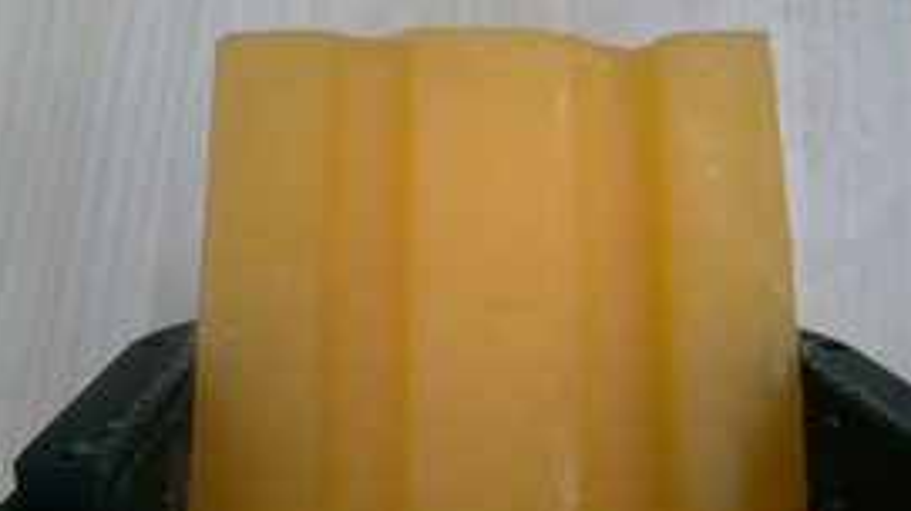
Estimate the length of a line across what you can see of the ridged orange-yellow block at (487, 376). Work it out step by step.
Physical span ~ 6.4 cm
Edges: (200, 376), (795, 376)
Span in pixels = 795 - 200 = 595 px
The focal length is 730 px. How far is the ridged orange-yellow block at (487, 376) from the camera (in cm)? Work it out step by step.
Distance = focal length * physical span / span in pixels = 730 * 6.4 / 595 = 7.9 cm
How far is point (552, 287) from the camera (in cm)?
7.9
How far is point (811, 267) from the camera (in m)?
0.172
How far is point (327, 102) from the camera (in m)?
0.083
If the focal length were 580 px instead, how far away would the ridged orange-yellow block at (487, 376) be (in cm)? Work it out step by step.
Distance = focal length * physical span / span in pixels = 580 * 6.4 / 595 = 6.2 cm
